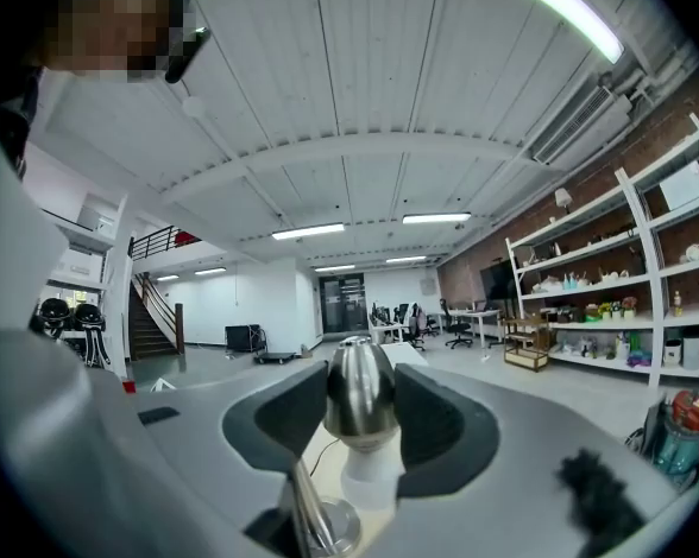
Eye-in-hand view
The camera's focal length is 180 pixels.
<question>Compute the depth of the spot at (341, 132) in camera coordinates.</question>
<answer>1.57 m</answer>
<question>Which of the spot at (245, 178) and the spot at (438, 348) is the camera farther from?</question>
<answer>the spot at (438, 348)</answer>
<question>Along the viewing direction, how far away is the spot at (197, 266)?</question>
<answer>4.65 m</answer>
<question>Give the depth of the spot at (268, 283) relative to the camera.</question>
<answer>4.84 m</answer>
